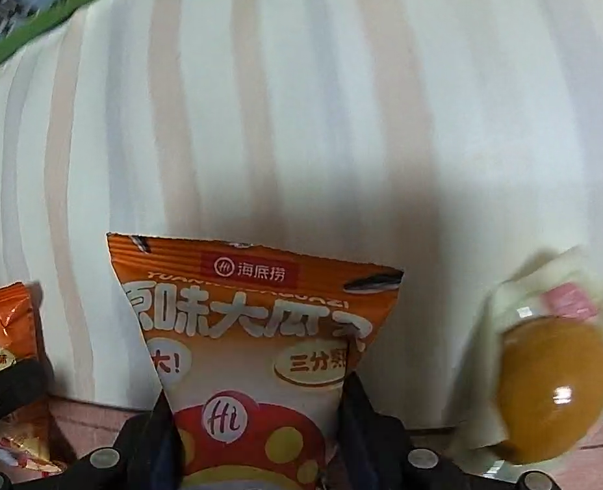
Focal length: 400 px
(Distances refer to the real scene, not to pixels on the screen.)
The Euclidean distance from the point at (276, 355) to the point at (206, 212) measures 2.3 inches.
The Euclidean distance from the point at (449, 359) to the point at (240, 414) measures 2.4 inches.
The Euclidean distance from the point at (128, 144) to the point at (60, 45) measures 3.5 inches.
